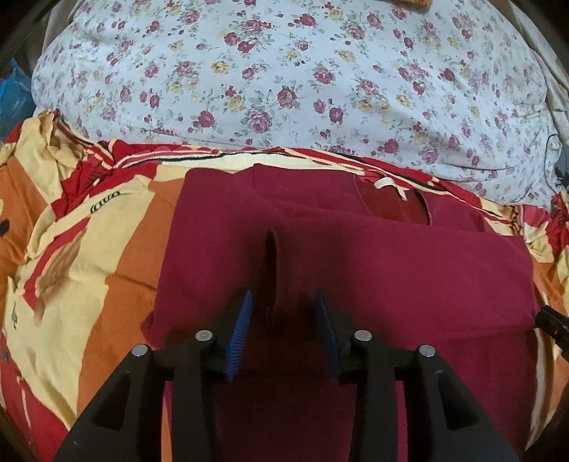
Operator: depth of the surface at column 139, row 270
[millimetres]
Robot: About 144 mm
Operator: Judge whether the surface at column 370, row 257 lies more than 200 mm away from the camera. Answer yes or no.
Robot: No
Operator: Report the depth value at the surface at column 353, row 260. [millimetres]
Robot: About 144 mm
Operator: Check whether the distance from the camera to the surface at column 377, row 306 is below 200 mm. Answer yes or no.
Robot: Yes
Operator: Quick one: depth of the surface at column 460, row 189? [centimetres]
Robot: About 28.5 cm
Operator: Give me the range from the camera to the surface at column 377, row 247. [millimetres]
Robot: About 153 mm
